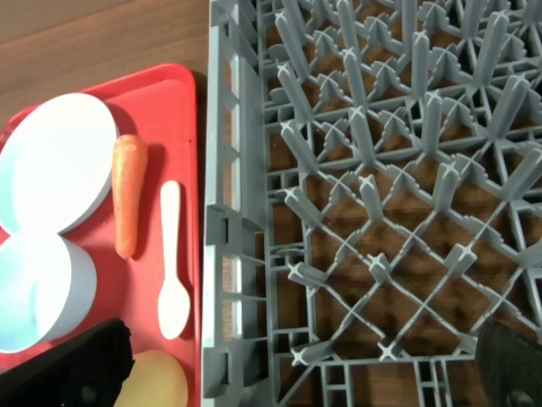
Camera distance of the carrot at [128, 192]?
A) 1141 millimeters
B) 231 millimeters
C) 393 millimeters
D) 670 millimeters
C
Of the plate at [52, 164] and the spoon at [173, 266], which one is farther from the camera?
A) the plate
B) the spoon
A
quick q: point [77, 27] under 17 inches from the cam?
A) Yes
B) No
B
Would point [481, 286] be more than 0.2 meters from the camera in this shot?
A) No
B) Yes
B
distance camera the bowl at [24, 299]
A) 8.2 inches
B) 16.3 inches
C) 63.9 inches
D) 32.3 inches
B
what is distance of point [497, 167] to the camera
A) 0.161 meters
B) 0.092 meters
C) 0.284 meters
C
